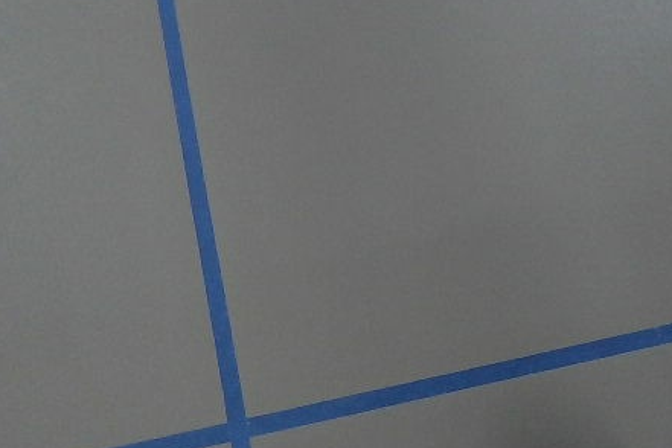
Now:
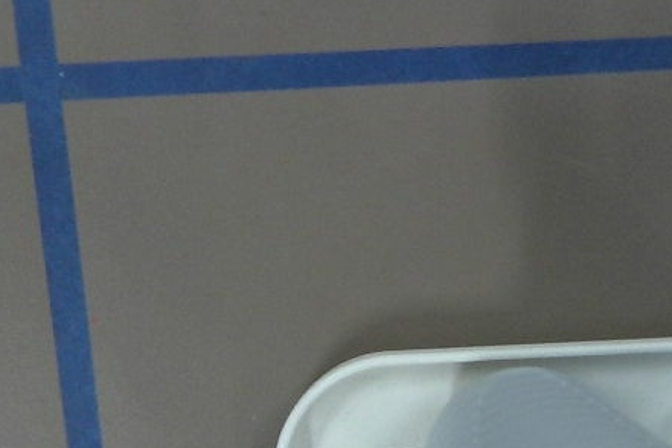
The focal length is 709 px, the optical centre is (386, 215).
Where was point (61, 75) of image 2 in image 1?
[249, 423]
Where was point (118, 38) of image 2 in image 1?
[275, 398]
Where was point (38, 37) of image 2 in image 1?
[234, 405]
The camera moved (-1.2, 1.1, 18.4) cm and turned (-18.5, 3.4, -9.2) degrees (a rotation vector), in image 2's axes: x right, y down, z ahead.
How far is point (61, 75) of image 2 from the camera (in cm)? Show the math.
In image 1: (249, 423)
Lens distortion: small
Without the rotation = (249, 423) rotated by (18.5, -3.4, 9.2) degrees = (197, 163)
Shift in x = 197 - 61 = 136 px
Pixels from centre = 197 - 386 = -189 px
Depth = (focal length × move right - pixels from centre × move ahead) / shift = (709 × (-1.2) - (-189) × 18.4) / 136 = (-850.8 - (-3477.6)) / 136 = 2626.8 / 136 = 19.3 cm
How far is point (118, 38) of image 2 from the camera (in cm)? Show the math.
In image 1: (275, 398)
Lens distortion: small
Without the rotation = (275, 398) rotated by (18.5, -3.4, 9.2) degrees = (225, 144)
Shift in x = 225 - 118 = 107 px
Pixels from centre = 225 - 386 = -161 px
Depth = (focal length × move right - pixels from centre × move ahead) / shift = (709 × (-1.2) - (-161) × 18.4) / 107 = (-850.8 - (-2962.4)) / 107 = 2111.6 / 107 = 19.7 cm
